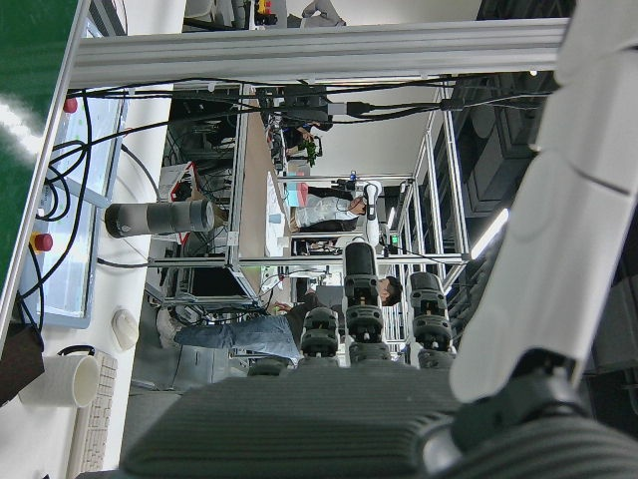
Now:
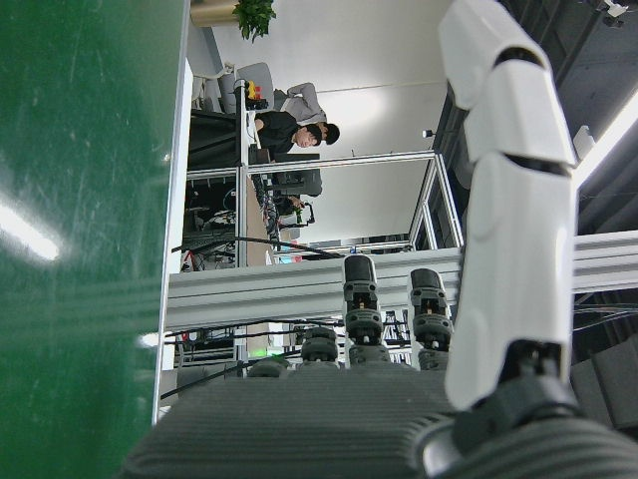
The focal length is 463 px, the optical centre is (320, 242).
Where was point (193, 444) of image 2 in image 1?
on the gripper
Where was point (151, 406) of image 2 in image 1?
[59, 56]
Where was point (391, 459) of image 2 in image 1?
on the gripper
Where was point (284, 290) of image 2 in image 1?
[210, 52]
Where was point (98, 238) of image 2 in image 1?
out of view
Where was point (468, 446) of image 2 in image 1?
on the gripper
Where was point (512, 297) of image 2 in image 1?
moved
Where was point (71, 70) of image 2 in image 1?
out of view
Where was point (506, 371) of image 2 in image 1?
on the gripper
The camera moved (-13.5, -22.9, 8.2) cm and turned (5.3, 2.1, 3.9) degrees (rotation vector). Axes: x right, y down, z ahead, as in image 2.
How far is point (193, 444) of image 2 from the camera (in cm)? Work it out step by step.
Match in image 1: it moves with the camera, so can't triangulate
Depth ≈ 10.9 cm
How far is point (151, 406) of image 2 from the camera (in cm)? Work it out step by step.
Match in image 1: (59, 56)
Lens distortion: small
With the camera's turn undone = (59, 56) rotated by (-5.3, -2.1, -3.9) degrees = (34, 119)
Shift in y = 119 − 406 = -287 px
Pixels from centre = 119 − 242 = -123 px
Depth = (focal length × move down − pixels from centre × move ahead) / shift = (463 × (-22.9) − (-123) × 8.2) / (-287) = (-10602.7 − (-1008.6)) / (-287) = -9594.1 / (-287) = 33.4 cm
